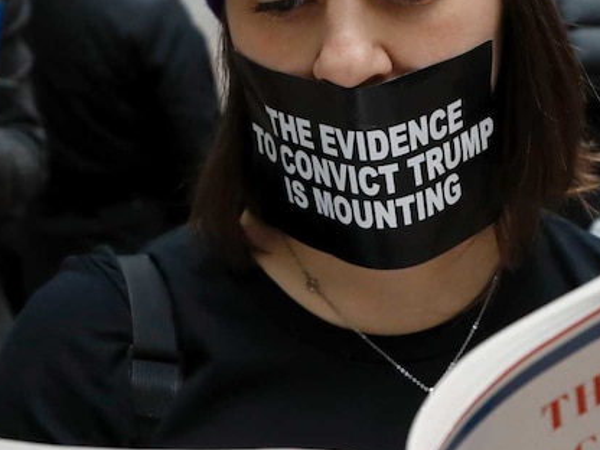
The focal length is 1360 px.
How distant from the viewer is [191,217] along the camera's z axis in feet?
4.64

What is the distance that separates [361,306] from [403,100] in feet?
0.75

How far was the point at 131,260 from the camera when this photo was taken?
4.37 feet

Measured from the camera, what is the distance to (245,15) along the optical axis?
1295 mm

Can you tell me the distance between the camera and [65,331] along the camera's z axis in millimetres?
1251

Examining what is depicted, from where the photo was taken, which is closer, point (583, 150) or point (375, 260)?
point (375, 260)

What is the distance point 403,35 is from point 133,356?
1.26 feet

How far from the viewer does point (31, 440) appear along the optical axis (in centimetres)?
122

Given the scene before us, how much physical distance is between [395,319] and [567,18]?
155 cm

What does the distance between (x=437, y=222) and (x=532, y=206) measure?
6.1 inches

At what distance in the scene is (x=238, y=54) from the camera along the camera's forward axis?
1.31m

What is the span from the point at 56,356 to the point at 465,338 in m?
0.40

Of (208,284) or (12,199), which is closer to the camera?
(208,284)

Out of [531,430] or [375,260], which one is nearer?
[531,430]

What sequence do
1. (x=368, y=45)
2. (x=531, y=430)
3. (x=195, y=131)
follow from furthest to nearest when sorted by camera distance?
(x=195, y=131)
(x=368, y=45)
(x=531, y=430)

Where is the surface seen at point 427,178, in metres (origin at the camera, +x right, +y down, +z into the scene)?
(0.12, -0.04, 1.25)

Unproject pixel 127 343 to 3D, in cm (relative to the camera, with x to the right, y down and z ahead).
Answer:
(-16, 11, 125)

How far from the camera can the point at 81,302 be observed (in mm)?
1271

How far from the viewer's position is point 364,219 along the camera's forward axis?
125cm

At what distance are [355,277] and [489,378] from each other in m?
0.51

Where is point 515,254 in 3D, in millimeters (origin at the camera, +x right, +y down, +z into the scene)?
(220, 30, 1378)

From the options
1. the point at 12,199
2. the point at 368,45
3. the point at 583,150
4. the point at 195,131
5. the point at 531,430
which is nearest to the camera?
the point at 531,430

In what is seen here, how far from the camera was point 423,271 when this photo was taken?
1.37 meters
